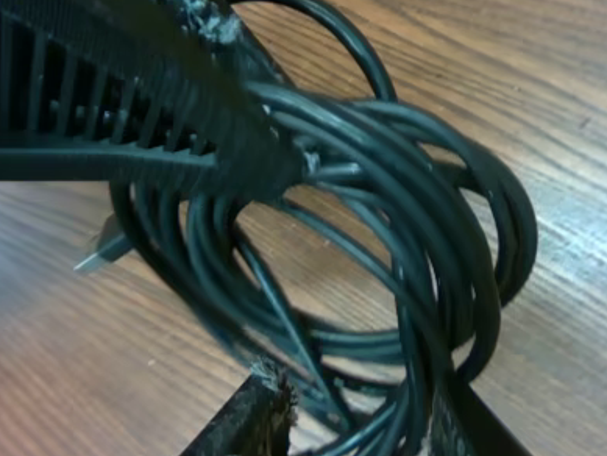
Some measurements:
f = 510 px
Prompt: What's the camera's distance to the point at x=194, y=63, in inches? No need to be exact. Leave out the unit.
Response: 3

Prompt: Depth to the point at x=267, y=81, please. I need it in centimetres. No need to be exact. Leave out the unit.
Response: 10

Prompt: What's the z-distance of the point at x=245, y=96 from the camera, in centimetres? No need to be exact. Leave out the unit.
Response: 9

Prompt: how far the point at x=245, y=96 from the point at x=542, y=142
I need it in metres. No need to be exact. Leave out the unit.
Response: 0.19

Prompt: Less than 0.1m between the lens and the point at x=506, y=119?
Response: no

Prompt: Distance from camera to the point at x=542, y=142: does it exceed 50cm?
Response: no

